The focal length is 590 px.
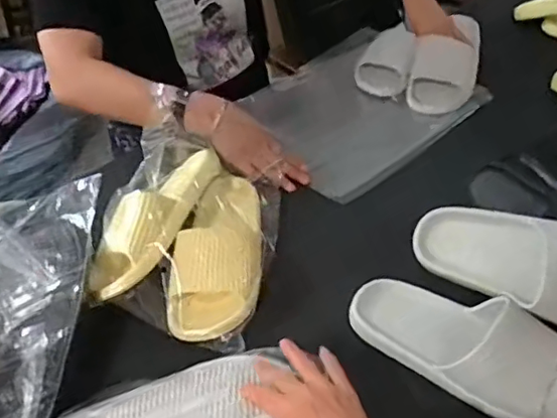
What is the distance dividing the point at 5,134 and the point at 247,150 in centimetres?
150.6

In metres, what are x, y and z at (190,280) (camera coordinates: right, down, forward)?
(-0.107, 0.088, 0.732)

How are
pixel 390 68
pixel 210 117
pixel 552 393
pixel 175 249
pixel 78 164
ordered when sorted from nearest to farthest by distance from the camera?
pixel 552 393 < pixel 175 249 < pixel 210 117 < pixel 390 68 < pixel 78 164

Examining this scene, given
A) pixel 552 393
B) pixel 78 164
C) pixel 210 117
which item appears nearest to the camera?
pixel 552 393

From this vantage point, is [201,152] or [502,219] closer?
[502,219]

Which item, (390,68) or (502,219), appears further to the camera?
(390,68)

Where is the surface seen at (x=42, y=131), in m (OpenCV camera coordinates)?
(-0.815, -0.269, 2.121)

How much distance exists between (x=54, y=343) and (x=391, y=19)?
87.6cm

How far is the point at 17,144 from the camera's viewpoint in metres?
2.096

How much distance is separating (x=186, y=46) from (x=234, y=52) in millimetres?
97

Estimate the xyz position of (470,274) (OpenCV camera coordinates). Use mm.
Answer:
(233, 80, 696)

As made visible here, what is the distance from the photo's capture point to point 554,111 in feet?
3.120

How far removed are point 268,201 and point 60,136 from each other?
1.474 m

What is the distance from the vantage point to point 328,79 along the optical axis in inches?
43.68

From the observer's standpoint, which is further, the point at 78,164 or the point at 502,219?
the point at 78,164

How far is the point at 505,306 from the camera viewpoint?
2.098 ft

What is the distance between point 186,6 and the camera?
3.482 feet

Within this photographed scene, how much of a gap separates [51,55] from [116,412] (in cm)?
53.7

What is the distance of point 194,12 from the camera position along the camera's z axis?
1.069m

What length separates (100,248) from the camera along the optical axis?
72.2 centimetres

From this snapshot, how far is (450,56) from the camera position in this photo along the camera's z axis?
3.310 feet

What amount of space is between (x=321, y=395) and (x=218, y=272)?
0.261 metres

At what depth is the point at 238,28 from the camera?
44.11 inches
